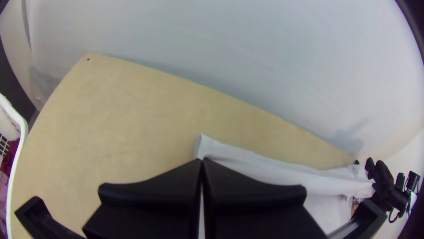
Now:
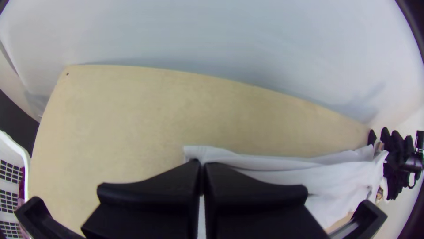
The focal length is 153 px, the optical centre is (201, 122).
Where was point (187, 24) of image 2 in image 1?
[212, 42]
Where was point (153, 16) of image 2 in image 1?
[186, 28]
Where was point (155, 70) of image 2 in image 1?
[174, 77]
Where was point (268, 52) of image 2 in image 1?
[274, 80]
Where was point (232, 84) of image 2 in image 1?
[239, 103]
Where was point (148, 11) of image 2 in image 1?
[183, 22]
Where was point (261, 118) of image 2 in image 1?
[261, 135]
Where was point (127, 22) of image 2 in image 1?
[161, 27]
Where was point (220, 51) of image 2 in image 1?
[234, 72]
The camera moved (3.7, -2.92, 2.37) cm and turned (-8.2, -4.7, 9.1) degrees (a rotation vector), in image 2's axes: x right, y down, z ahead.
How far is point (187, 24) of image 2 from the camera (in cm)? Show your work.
Match in image 1: (212, 42)
Lens distortion: too large to triangulate
Estimated depth ~ 20.2 cm
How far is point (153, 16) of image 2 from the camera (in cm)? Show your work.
Match in image 1: (186, 28)
Lens distortion: too large to triangulate
Estimated depth ~ 18.6 cm
